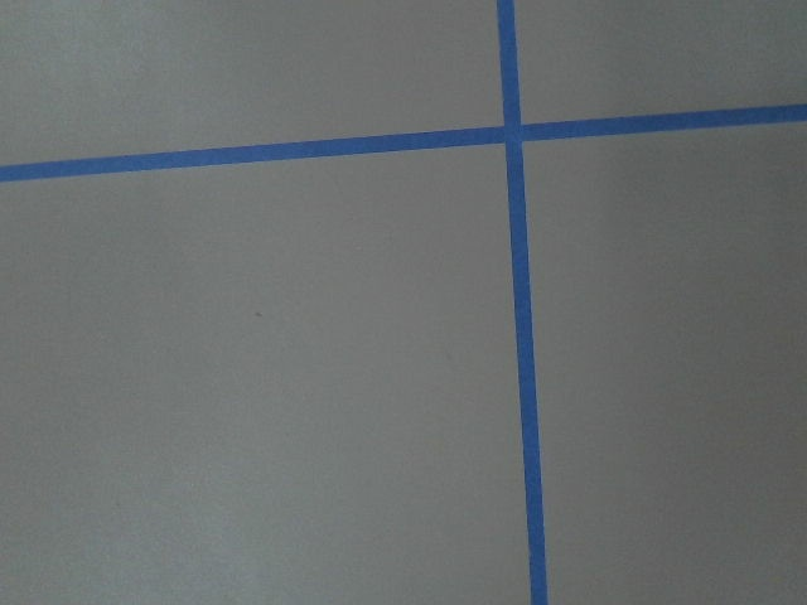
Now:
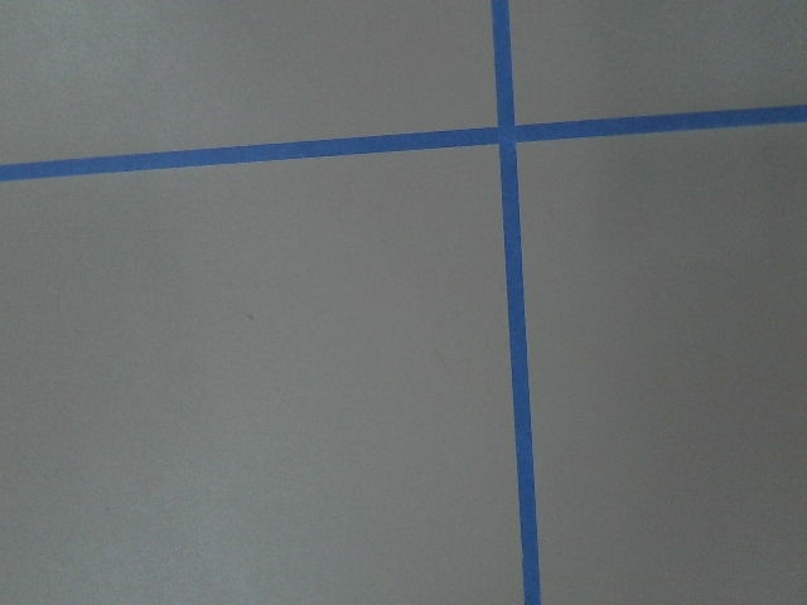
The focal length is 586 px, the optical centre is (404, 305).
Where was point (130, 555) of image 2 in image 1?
[140, 550]
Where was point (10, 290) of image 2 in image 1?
[22, 288]
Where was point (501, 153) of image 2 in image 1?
[507, 152]
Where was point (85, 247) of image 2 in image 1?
[95, 246]
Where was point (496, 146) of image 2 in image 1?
[502, 146]
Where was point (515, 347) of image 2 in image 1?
[520, 345]
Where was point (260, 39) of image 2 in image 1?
[268, 40]
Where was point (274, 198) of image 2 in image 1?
[281, 197]
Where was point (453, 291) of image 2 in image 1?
[459, 290]
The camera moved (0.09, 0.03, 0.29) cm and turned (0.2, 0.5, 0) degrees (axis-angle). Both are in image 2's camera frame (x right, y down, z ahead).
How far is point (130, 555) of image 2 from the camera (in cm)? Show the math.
In image 1: (140, 550)
Lens distortion: small
Corrected for the turn = (140, 550) rotated by (-0.2, -0.5, 0) degrees = (133, 553)
Disparity in x = 133 − 130 = 3 px, too small to triangulate
Depth by eye ≈ 37.3 cm
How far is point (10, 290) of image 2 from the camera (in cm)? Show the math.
In image 1: (22, 288)
Lens distortion: small
Corrected for the turn = (22, 288) rotated by (-0.2, -0.5, 0) degrees = (15, 290)
Disparity in x = 15 − 10 = 5 px, too small to triangulate
Depth by eye ≈ 36.7 cm
